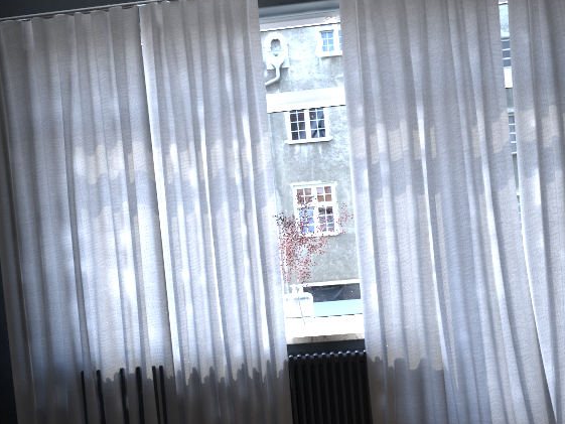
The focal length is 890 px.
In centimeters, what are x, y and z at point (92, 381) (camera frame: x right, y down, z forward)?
(-109, 97, 502)

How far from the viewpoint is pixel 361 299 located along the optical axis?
17.5 ft

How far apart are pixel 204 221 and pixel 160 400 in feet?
3.49

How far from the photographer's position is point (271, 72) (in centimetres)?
537

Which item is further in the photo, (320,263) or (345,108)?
(320,263)

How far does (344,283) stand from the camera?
533cm

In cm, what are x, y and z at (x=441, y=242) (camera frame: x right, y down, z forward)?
(85, 17, 486)

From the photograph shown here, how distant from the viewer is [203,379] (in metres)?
4.94

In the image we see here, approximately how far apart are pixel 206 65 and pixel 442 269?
1704 millimetres

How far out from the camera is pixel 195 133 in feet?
16.3

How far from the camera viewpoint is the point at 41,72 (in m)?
5.04

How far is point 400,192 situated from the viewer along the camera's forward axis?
489cm

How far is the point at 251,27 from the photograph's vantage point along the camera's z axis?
16.3 feet

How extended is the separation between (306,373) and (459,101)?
170cm

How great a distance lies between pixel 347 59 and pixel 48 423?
2.66 metres

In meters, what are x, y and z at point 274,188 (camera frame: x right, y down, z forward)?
(-0.05, -0.14, 5.36)

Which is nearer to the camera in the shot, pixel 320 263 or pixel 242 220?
pixel 242 220

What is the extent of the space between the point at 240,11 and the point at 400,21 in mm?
873

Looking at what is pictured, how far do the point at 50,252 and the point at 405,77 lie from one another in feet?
7.26

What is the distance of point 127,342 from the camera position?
5.01 metres
